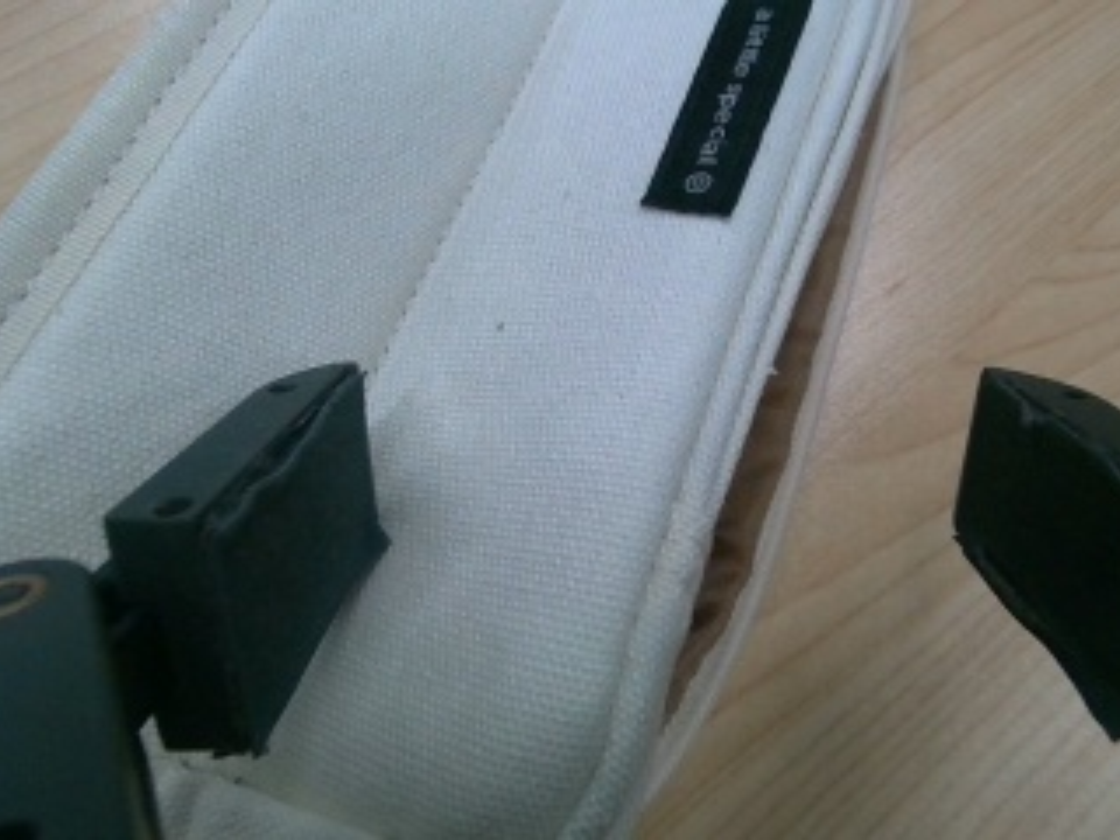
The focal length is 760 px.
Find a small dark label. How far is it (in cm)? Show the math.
Position in the image: (698, 180)
Opposite edges: (689, 87), (767, 119)
Size in pixels = √((767 − 689)² + (119 − 87)²) = 84 px
True size ≈ 1.5 cm
Distance = focal length × true size / size in pixels = 760 × 1.5 / 84 = 13.6 cm
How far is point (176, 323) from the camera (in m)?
0.113
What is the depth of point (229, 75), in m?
0.130
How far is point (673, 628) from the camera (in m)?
0.096
